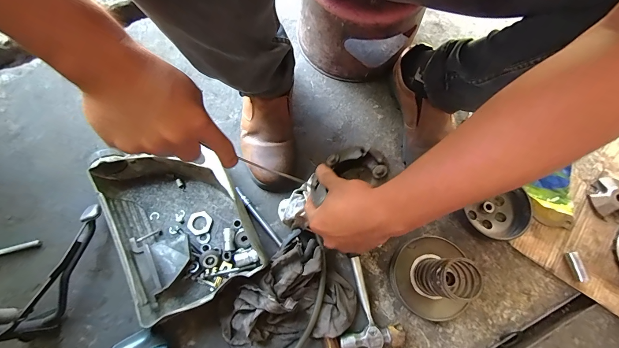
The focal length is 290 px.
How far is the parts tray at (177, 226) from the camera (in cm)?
50.1
